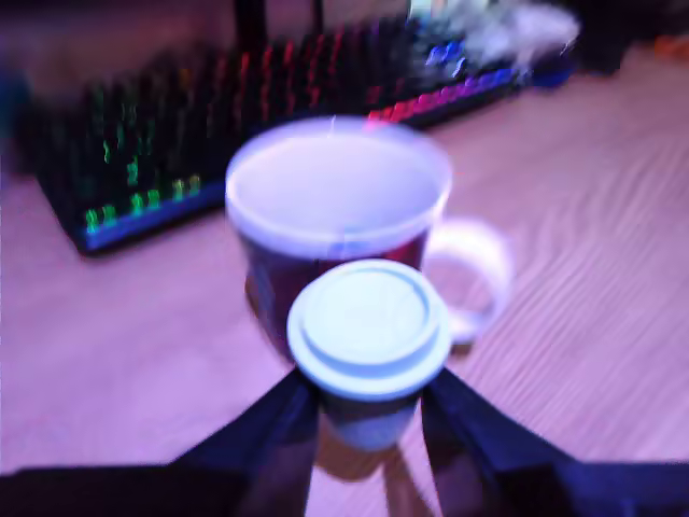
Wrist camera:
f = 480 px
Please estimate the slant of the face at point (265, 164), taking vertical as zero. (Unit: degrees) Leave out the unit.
14
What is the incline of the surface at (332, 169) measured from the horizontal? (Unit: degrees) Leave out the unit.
86
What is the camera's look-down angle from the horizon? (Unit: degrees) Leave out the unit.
42
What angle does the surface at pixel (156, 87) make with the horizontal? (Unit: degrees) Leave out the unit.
6
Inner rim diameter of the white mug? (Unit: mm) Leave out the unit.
77
